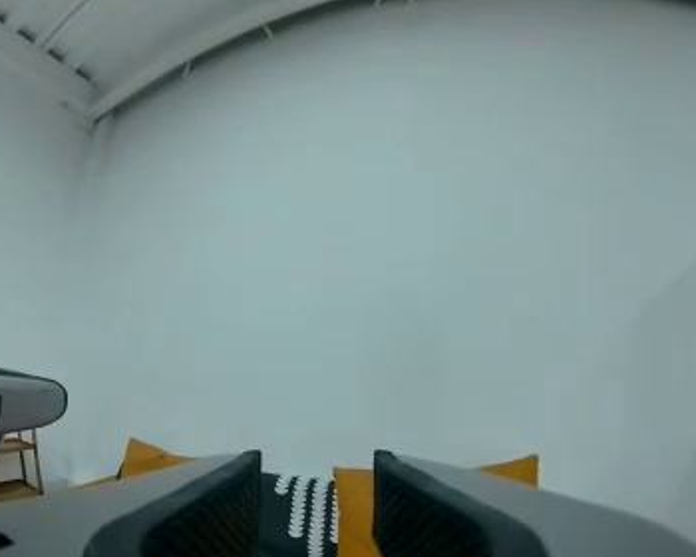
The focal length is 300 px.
1. Depth to pixel (502, 452), please. (in centimetres) A rough figure will do. Number only.
70
2. Depth to pixel (152, 223), please. (in centimetres) A rough figure will do. Number only.
119
3. Depth to pixel (352, 72), please. (in centimetres) A rough figure will do. Number only.
111
4. Depth to pixel (603, 287), please. (in centimetres) A rough figure will do. Number only.
73
5. Depth to pixel (158, 44), please. (in centimetres) A rough figure will do. Number only.
129
6. Depth to pixel (428, 349), please. (in centimetres) A rough figure will do. Number only.
81
